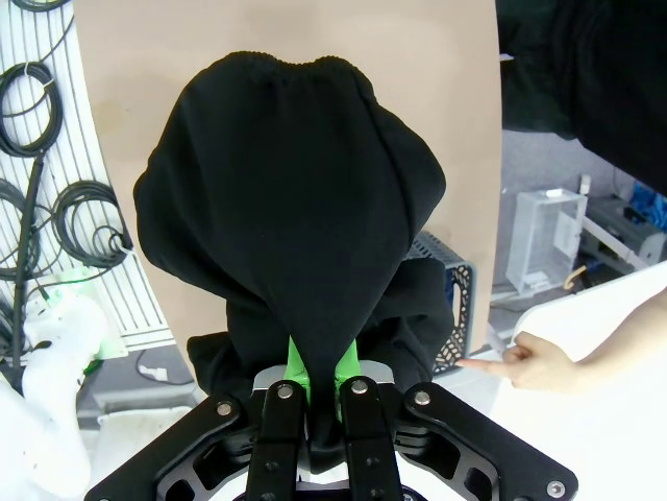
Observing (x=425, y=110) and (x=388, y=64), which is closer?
(x=388, y=64)

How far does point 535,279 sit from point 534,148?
70.3 cm

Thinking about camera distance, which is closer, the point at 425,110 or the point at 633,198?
the point at 425,110

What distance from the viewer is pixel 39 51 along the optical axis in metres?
0.439

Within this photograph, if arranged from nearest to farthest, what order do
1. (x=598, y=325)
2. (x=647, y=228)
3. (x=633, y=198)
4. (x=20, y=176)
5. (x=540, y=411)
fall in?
(x=20, y=176) < (x=598, y=325) < (x=540, y=411) < (x=647, y=228) < (x=633, y=198)

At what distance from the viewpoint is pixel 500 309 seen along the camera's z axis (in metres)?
2.008

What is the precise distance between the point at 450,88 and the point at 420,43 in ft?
0.266

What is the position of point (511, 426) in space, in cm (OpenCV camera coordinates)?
(55.2, 51.5, 100.8)

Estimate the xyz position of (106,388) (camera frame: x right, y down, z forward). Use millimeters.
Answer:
(-1250, 714, 1759)

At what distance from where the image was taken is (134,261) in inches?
26.61

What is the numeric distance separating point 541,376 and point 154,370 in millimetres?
1824

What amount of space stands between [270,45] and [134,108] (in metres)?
0.196

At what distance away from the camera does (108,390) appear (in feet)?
5.791

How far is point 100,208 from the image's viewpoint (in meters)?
0.609

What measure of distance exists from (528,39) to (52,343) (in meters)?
1.040

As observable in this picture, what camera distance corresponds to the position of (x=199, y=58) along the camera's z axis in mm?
418

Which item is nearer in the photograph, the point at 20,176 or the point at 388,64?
the point at 388,64

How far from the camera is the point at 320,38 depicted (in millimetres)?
435

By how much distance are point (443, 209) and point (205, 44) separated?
0.430 metres

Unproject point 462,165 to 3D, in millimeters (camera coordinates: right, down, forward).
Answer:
(203, -148, 562)

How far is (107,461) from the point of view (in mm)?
1453

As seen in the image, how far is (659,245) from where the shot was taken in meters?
1.474

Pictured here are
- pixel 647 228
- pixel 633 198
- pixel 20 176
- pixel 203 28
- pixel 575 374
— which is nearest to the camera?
pixel 203 28
